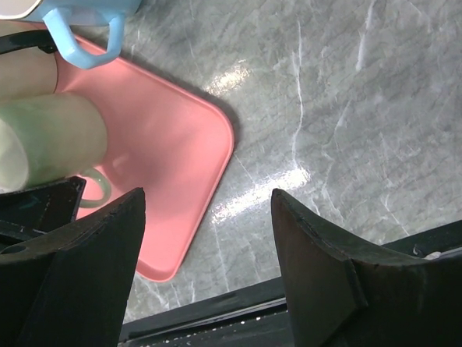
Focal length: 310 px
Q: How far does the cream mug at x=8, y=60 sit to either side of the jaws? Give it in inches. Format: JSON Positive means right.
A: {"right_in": -7.2}
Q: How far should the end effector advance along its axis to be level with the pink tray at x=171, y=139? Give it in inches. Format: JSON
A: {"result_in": 4.9}
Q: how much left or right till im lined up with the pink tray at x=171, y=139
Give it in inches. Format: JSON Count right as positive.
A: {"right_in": -1.6}
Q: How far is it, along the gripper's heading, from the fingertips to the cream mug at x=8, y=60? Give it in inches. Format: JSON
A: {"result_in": 6.2}
